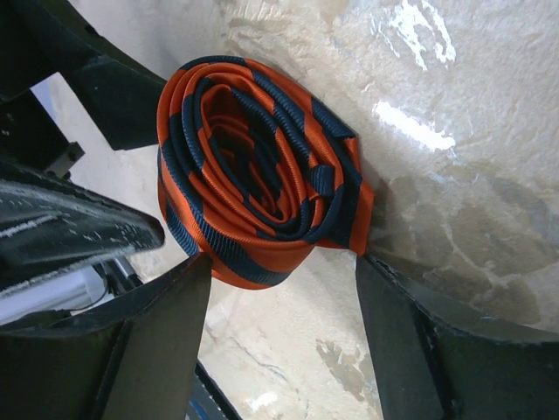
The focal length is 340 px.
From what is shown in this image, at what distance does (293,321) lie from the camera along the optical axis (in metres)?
0.208

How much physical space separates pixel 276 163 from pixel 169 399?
3.57 inches

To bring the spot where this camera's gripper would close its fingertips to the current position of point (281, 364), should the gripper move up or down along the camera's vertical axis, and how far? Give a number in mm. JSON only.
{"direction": "down", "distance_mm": 84}

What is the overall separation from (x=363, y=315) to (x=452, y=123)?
0.077 meters

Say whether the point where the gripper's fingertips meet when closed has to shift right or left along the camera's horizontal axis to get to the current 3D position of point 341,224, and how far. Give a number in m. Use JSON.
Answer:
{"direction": "right", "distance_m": 0.023}

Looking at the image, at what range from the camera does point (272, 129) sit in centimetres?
13.6

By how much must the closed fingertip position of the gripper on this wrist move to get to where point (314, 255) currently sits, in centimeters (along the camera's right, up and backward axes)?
(1.6, -0.2, -2.5)

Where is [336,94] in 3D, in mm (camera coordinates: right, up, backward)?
(20, 48, -135)

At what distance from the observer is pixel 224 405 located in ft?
1.151

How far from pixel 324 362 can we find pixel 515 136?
155 millimetres

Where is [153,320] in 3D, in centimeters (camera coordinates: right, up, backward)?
(-3.2, -2.6, -8.3)

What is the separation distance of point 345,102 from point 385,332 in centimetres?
8.5

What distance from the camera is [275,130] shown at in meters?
0.136

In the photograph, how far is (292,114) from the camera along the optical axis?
0.437 ft

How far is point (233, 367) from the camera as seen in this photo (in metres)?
0.300

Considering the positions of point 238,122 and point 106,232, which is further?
point 238,122

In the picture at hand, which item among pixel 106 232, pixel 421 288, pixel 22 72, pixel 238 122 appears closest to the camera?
pixel 421 288

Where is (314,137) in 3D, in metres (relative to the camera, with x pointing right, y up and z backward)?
(0.010, 0.029, -0.130)

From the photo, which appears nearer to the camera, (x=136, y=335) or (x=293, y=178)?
(x=136, y=335)

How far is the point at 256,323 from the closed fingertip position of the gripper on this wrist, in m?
0.113

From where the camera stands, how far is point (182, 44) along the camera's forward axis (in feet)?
0.657

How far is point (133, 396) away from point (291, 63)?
13.2 cm

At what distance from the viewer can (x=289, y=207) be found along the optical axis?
138mm

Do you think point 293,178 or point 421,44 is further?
point 293,178

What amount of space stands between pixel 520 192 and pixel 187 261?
11.2 centimetres

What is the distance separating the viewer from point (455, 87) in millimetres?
103

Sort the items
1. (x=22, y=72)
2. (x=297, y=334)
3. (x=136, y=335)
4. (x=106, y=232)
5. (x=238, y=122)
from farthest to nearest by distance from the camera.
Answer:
(x=297, y=334)
(x=22, y=72)
(x=238, y=122)
(x=106, y=232)
(x=136, y=335)
